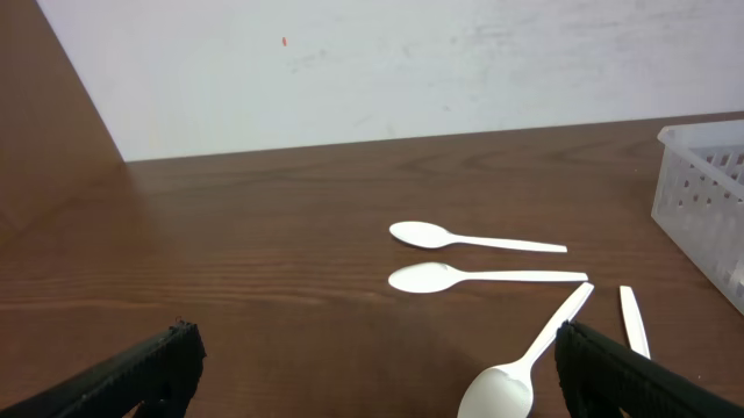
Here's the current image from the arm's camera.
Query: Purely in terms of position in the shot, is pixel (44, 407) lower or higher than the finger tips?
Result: lower
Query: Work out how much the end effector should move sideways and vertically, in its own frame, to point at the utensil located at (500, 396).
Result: 0.081 m right / 0.141 m down
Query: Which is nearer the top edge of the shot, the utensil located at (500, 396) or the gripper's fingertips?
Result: the gripper's fingertips
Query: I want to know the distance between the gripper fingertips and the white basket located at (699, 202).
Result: 0.330 m
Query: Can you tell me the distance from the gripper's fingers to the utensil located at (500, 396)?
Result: 0.188 m
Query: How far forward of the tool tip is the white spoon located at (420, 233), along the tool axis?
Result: 0.264 m
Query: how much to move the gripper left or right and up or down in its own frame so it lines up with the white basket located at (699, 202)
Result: 0.258 m right / 0.053 m down
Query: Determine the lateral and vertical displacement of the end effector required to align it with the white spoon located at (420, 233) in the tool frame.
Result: 0.046 m right / 0.119 m down
